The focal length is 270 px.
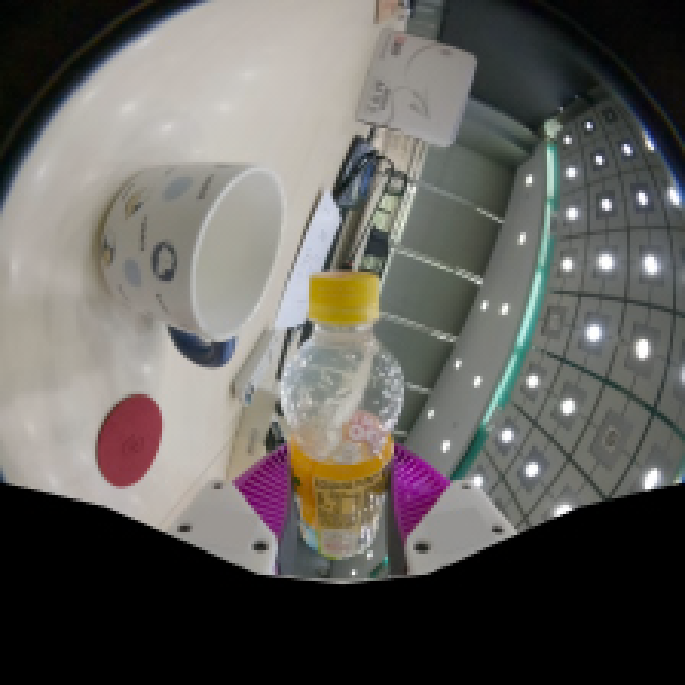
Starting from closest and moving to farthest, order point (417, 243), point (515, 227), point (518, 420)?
point (518, 420), point (515, 227), point (417, 243)

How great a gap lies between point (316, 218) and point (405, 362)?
5457 millimetres

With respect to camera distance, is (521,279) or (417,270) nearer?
(521,279)

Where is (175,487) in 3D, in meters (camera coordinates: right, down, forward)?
(-0.203, 0.177, 0.238)

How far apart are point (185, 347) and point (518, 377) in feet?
11.786

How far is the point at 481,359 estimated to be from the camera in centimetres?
398.1

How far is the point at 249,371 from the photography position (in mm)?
384

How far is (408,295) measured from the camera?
5.186 metres

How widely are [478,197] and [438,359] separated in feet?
11.686

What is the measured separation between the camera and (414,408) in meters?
6.050

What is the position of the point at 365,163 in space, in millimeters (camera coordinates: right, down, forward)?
(57, -449, 564)

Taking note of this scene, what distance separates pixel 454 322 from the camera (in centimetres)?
523.9

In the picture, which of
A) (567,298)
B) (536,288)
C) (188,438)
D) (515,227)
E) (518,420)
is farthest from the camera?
(515,227)

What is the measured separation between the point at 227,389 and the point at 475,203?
5.564 m

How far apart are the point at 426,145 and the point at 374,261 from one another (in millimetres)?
2704

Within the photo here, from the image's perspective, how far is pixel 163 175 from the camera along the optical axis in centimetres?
8.6

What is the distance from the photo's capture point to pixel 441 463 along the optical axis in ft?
12.944

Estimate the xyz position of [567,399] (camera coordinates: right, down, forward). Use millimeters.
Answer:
(2134, 546, 1797)

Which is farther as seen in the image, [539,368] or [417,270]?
[417,270]

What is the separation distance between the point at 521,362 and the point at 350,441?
3.745 m

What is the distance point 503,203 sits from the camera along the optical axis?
13.618 feet

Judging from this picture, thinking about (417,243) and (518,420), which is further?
(417,243)

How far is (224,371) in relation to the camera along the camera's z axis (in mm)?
329
